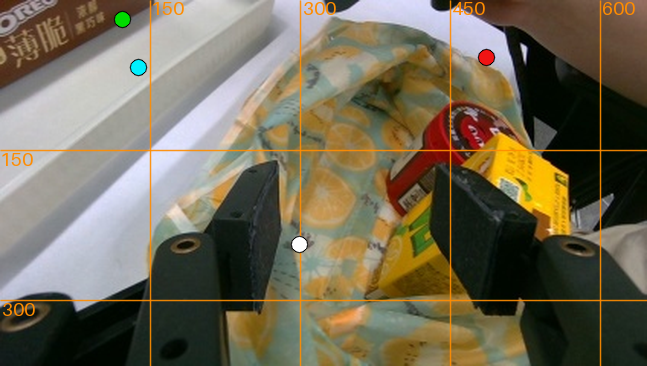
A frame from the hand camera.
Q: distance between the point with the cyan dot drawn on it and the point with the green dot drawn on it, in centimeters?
approximately 5.0 cm
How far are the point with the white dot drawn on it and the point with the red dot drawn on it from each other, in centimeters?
approximately 35.8 cm
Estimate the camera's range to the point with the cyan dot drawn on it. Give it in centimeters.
approximately 24.5 cm
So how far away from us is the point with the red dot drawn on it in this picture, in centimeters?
approximately 41.4 cm
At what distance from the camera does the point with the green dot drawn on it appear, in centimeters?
approximately 25.9 cm
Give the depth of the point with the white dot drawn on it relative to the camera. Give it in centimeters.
approximately 21.2 cm
